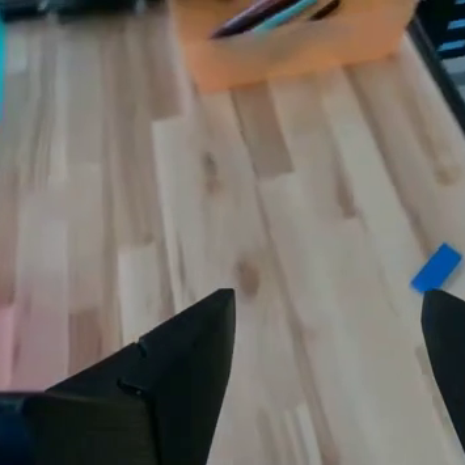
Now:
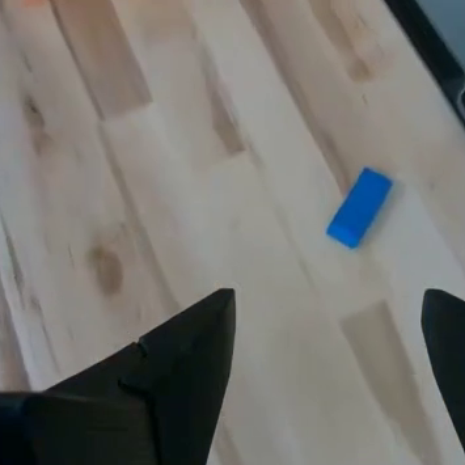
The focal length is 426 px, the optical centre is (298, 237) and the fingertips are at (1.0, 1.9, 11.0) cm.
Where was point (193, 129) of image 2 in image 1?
[321, 195]
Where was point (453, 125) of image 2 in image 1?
out of view
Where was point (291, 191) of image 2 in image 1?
[387, 250]
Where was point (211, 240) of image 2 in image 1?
[326, 274]
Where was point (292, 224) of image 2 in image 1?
[386, 273]
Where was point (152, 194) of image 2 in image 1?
[287, 234]
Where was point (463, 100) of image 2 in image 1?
out of view
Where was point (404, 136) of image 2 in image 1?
out of view
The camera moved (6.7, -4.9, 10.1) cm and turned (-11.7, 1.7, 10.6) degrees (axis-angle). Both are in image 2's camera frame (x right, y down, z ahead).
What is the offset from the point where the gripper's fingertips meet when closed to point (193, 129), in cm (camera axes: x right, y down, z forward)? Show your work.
Same point in image 1: (321, 195)
Lens distortion: small
Corrected for the turn = (321, 195) rotated by (11.7, -1.7, -10.6) degrees = (292, 102)
Disparity in x = 292 − 193 = 99 px
Pixels from centre = 292 − 298 = -6 px
Depth = (focal length × move right − pixels from centre × move ahead) ÷ disparity = (426 × 6.7 − (-6) × 10.1) ÷ 99 = (2854.2 − (-60.6)) ÷ 99 = 2914.8 ÷ 99 = 29.4 cm
Right of the camera = (x − centre x) × depth ÷ focal length = (193 − 298) × 29.4 ÷ 426 = -7.2 cm
Down from the camera = (y − centre y) × depth ÷ focal length = (129 − 237) × 29.4 ÷ 426 = -7.5 cm
From the fingertips = (right, down, depth) − fingertips = (-7.2, -7.5, 29.4) − (1.0, 1.9, 11.0) = (-8.2, -9.4, 18.4) cm
Would closing now pinch that exact spot? no
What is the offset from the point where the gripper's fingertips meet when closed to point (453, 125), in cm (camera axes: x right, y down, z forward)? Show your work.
Same point in image 1: out of view, so can't triangulate
Depth ≈ 28.1 cm
Right of the camera = (x − centre x) × depth ÷ focal length = (453 − 298) × 28.1 ÷ 426 = 10.2 cm
Down from the camera = (y − centre y) × depth ÷ focal length = (125 − 237) × 28.1 ÷ 426 = -7.4 cm
From the fingertips = (right, down, depth) − fingertips = (10.2, -7.4, 28.1) − (1.0, 1.9, 11.0) = (9.2, -9.3, 17.1) cm
Would closing now pinch that exact spot? no
